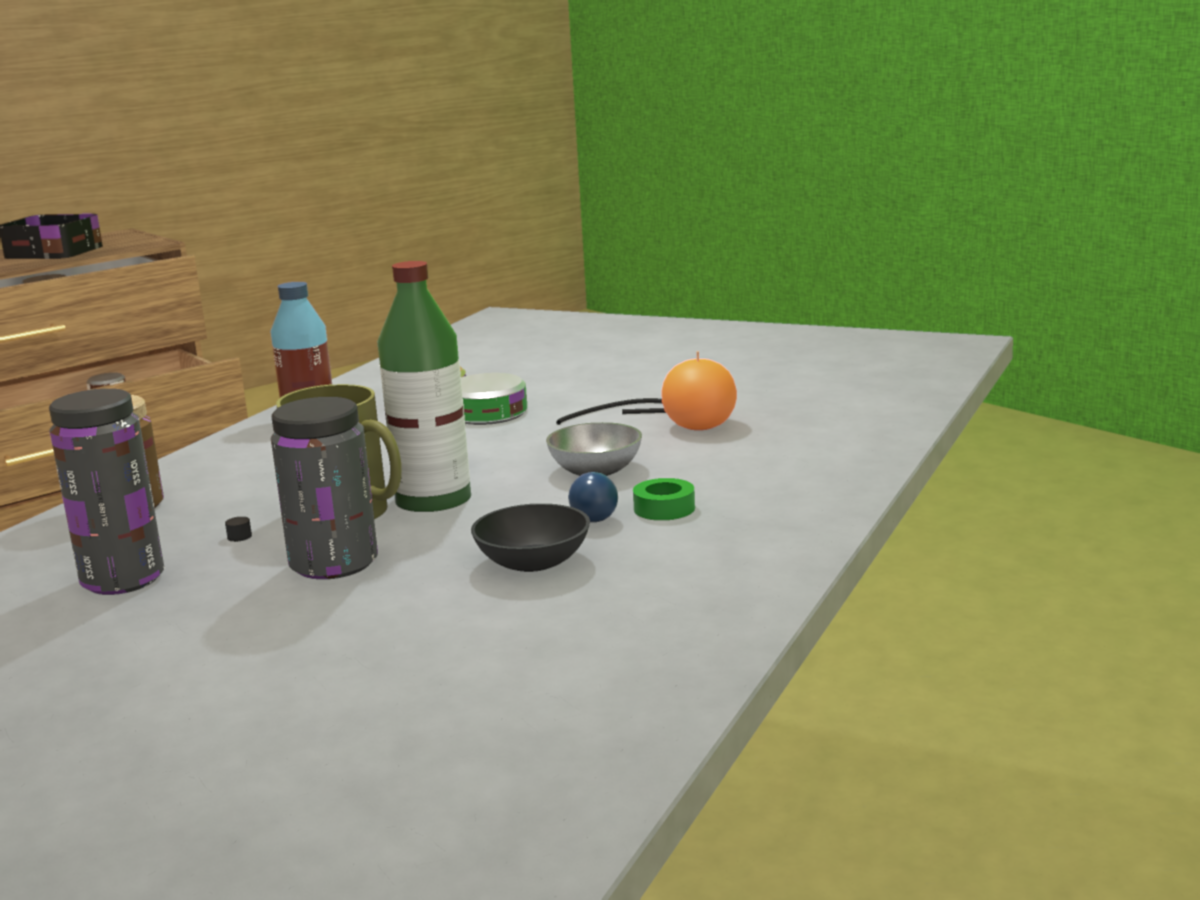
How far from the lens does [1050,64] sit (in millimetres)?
3654

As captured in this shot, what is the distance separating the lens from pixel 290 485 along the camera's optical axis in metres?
1.075

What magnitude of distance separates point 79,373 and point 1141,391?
2649mm

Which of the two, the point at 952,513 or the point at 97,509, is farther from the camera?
the point at 952,513

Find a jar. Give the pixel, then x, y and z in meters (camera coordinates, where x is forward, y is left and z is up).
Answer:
(323, 487), at (1.071, 0.213, -0.029)

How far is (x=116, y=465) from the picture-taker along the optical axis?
3.489ft

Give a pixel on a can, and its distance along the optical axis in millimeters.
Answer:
(493, 398), 1449 millimeters

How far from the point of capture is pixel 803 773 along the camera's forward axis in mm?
2283

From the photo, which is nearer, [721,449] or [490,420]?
[721,449]

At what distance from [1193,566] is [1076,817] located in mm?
1030

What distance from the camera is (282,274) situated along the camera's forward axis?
4673 mm

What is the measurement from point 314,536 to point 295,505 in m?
0.028

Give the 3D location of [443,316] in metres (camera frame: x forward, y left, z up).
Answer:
(1.205, 0.136, 0.116)

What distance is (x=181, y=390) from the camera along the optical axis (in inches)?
93.51

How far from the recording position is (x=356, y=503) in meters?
1.090

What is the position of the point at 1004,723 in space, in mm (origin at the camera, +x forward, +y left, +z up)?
(2395, -698, -472)

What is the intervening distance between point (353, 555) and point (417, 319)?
0.712 ft

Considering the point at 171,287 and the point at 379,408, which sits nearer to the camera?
the point at 379,408

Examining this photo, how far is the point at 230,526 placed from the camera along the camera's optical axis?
118.5 cm
